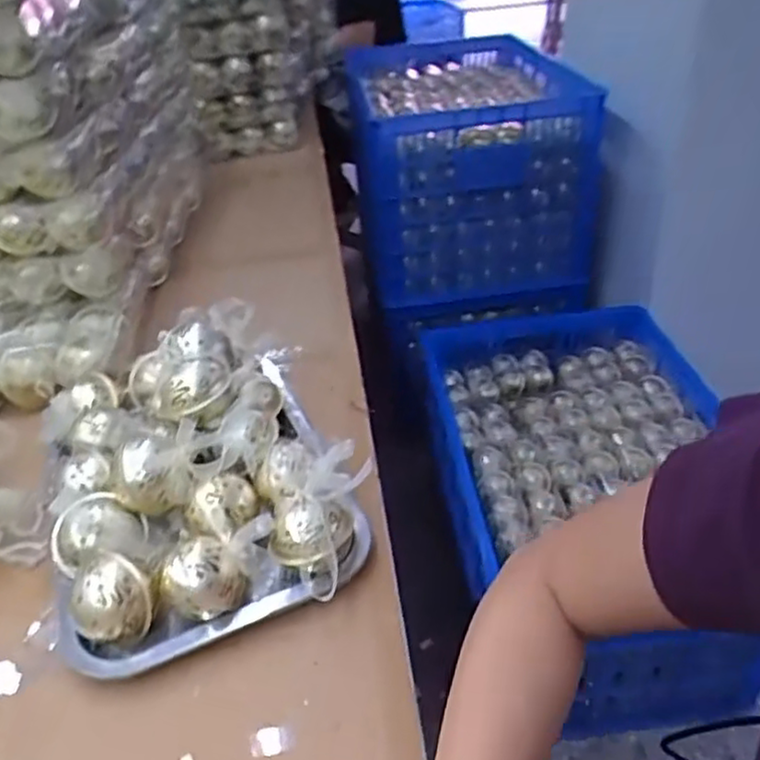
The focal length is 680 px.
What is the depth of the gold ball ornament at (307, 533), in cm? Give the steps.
Endpoints: (270, 532), (353, 532)
Real size ≈ 5.6 cm
Apparent size = 353 - 270 = 83 px
Depth = focal length × real size / apparent size = 680 × 5.6 / 83 = 45.9 cm
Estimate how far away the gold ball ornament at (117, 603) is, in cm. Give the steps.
Endpoints: (112, 551), (112, 642)
Real size ≈ 5.8 cm
Apparent size = 642 - 551 = 91 px
Depth = focal length × real size / apparent size = 680 × 5.8 / 91 = 43.3 cm
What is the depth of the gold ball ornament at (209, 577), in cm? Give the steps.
Endpoints: (160, 577), (248, 577)
Real size ≈ 5.7 cm
Apparent size = 248 - 160 = 88 px
Depth = focal length × real size / apparent size = 680 × 5.7 / 88 = 44.0 cm
